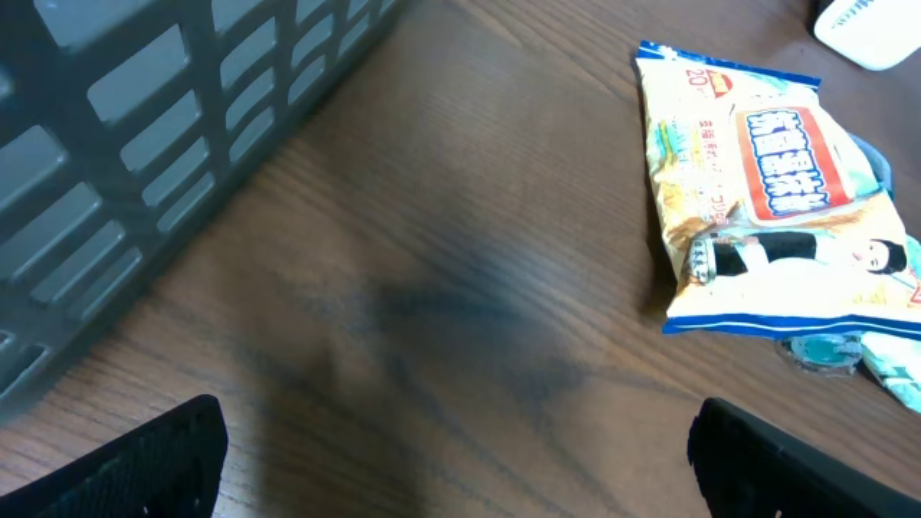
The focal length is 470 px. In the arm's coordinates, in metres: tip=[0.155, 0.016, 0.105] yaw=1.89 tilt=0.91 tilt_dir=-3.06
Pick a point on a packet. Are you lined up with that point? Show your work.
Packet: pixel (785, 229)
Where the gripper would land if it went straight down: (381, 445)
Offset right in the picture: about 0.186 m
Offset up in the picture: about 0.102 m
Picture right, in the arm's axes = (cos(yaw), sin(yaw)) = (cos(1.89), sin(1.89)) = (-0.314, 0.949)
Picture up, in the arm's axes = (-sin(yaw), cos(yaw)) = (-0.949, -0.314)
Move = offset right * picture right + offset up * picture up = 0.186 * (-0.314, 0.949) + 0.102 * (-0.949, -0.314) = (-0.155, 0.144) m
New position = tip + move = (0.155, 0.016) + (-0.155, 0.144) = (0.000, 0.160) m
Length of the move = sqrt((-0.155)^2 + 0.144^2) = 0.212 m
Lined up (within 0.02 m)? 0.212 >= 0.02, so no
